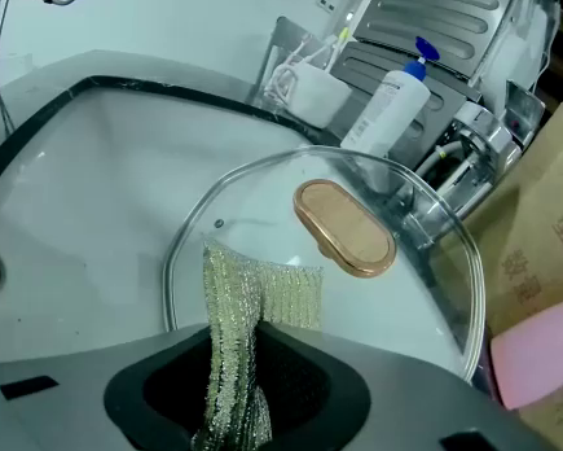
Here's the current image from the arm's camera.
> How much distance separates the camera from the spot at pixel (89, 90)?
4.8 inches.
> Looking at this photo, is the spot at pixel (404, 171) or the spot at pixel (300, 79) farther from where the picture was taken?
I think the spot at pixel (300, 79).
> Depth reading at the spot at pixel (251, 118)?
Looks like 10.3 inches.
> Depth estimate for the spot at pixel (187, 285), please.
The depth is 7.2 inches.
> From this vantage point, how far off is the spot at pixel (172, 305)?
That's 6.3 inches.
> How far away from the viewer does the spot at pixel (82, 105) sit?
Its depth is about 4.6 inches.
